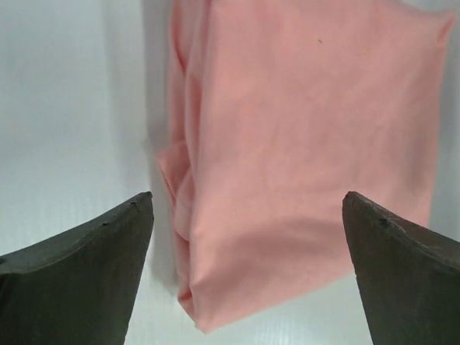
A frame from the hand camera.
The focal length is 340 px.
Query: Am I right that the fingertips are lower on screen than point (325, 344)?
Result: No.
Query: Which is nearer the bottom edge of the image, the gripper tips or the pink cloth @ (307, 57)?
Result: The gripper tips.
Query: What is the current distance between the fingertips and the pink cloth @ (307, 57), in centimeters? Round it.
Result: 13 cm.
